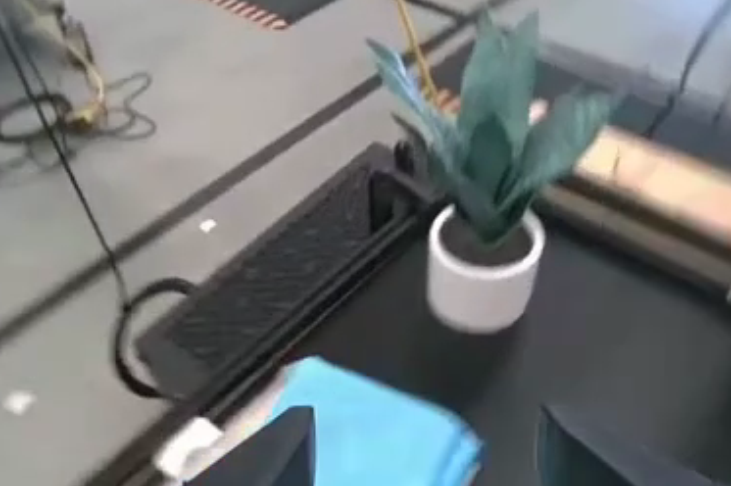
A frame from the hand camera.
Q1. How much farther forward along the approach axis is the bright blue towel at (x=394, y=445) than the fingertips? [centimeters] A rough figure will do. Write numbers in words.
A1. thirty-one centimetres

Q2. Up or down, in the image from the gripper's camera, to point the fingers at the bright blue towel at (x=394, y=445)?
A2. down

